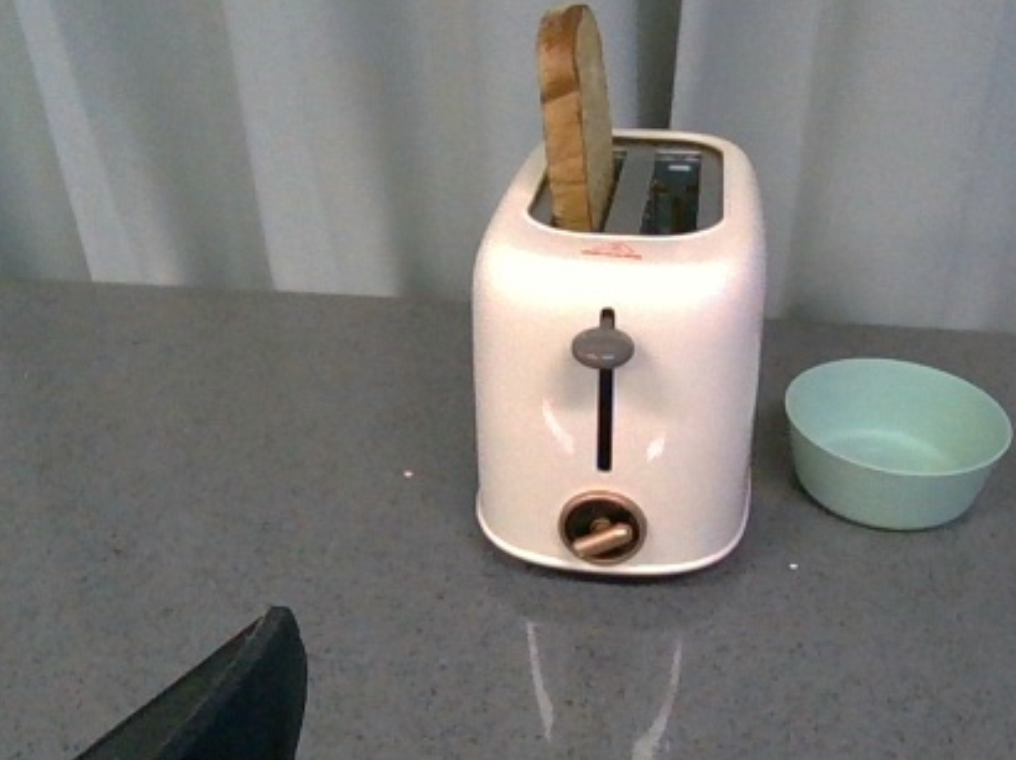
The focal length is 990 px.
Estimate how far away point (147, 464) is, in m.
0.562
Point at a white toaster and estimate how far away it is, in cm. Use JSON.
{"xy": [618, 367], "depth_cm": 37.8}
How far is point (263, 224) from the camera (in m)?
0.741
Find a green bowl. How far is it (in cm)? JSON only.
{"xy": [895, 439], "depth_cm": 58.3}
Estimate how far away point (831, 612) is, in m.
0.462
